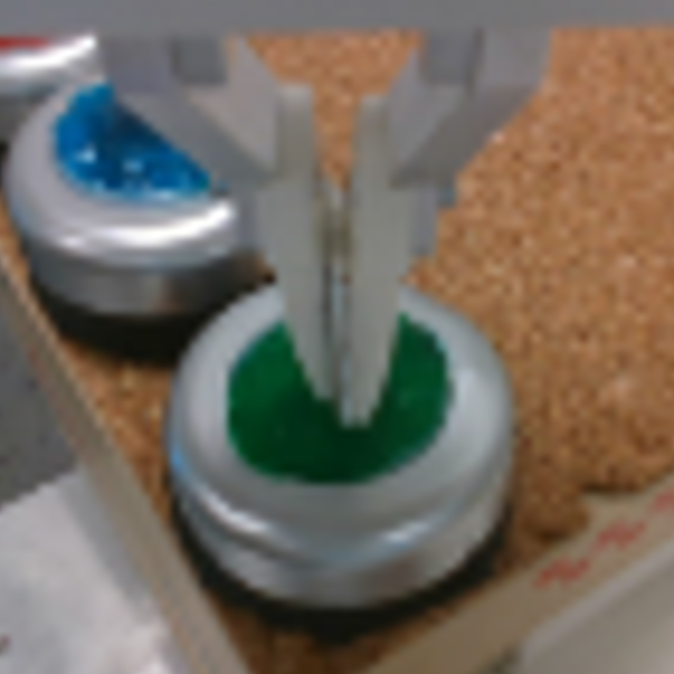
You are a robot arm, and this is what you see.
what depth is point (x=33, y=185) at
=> 0.214 m.
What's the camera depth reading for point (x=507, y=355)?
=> 0.227 m.
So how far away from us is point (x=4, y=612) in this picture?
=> 0.667 m.
